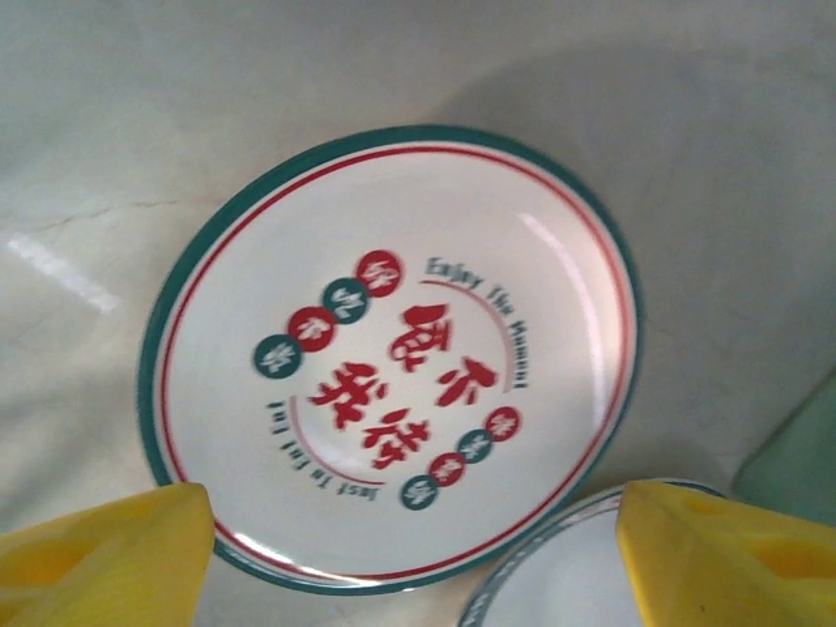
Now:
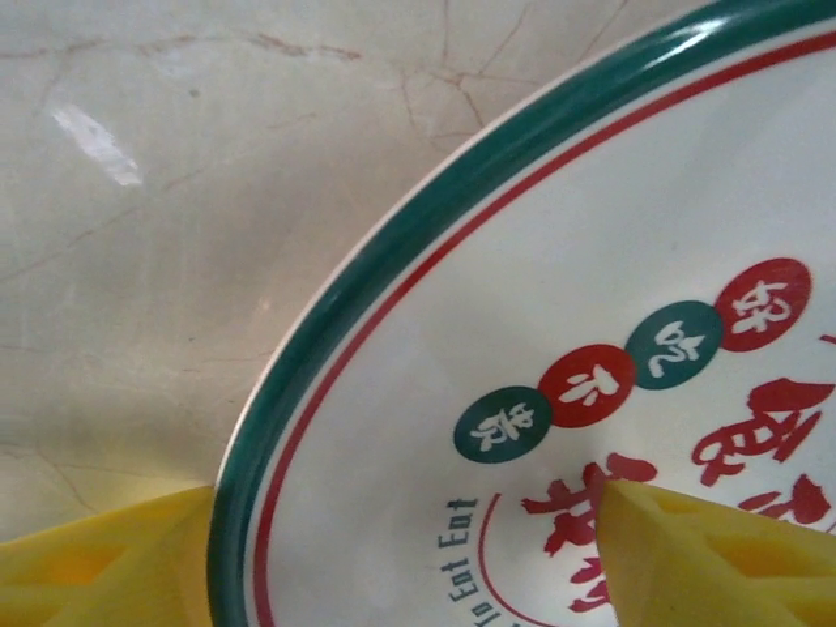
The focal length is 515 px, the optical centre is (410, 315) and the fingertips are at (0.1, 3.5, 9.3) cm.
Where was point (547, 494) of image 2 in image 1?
[320, 392]
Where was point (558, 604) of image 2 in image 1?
[364, 464]
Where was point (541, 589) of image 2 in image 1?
[348, 455]
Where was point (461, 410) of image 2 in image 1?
[251, 352]
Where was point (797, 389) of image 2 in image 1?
[426, 310]
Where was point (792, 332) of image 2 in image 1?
[405, 282]
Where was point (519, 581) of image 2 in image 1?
[332, 452]
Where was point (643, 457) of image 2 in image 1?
[363, 362]
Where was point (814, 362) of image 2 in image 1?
[426, 294]
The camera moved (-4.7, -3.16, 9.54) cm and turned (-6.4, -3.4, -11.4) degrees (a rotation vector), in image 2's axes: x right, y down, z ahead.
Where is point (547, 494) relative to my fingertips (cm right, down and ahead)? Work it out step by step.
Same point in image 1: (320, 392)
Lens distortion: small
With the camera's turn undone = (320, 392) rotated by (6.4, 3.4, 11.4) degrees = (344, 318)
Shift in x = 344 - 547 = -203 px
Pixels from centre = 344 - 410 = -66 px
Depth = (focal length × move right - pixels from centre × move ahead) / shift = (515 × (-4.7) - (-66) × 9.54) / (-203) = (-2420.5 - (-629.64)) / (-203) = -1790.86 / (-203) = 8.8 cm
Right of the camera = (x - centre x) × depth / focal length = (547 - 410) × 8.8 / 515 = 2.3 cm
Down from the camera = (y - centre y) × depth / focal length = (494 - 315) × 8.8 / 515 = 3.1 cm
From the fingertips = (right, down, depth) - fingertips = (2.3, 3.1, 8.8) - (0.1, 3.5, 9.3) = (2.2, -0.4, -0.5) cm
Between the fingers? maybe
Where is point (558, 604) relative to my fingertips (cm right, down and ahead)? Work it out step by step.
Same point in image 1: (364, 464)
Lens distortion: small
With the camera's turn undone = (364, 464) rotated by (6.4, 3.4, 11.4) degrees = (373, 395)
Shift in y = 395 - 604 = -209 px
Pixels from centre = 395 - 315 = 80 px
Depth = (focal length × move down - pixels from centre × move ahead) / shift = (515 × (-3.16) - 80 × 9.54) / (-209) = (-1627.4 - 763.2) / (-209) = -2390.6 / (-209) = 11.4 cm
Right of the camera = (x - centre x) × depth / focal length = (558 - 410) × 11.4 / 515 = 3.3 cm
Down from the camera = (y - centre y) × depth / focal length = (604 - 315) × 11.4 / 515 = 6.4 cm
From the fingertips = (right, down, depth) - fingertips = (3.3, 6.4, 11.4) - (0.1, 3.5, 9.3) = (3.2, 2.9, 2.1) cm
Between the fingers? no
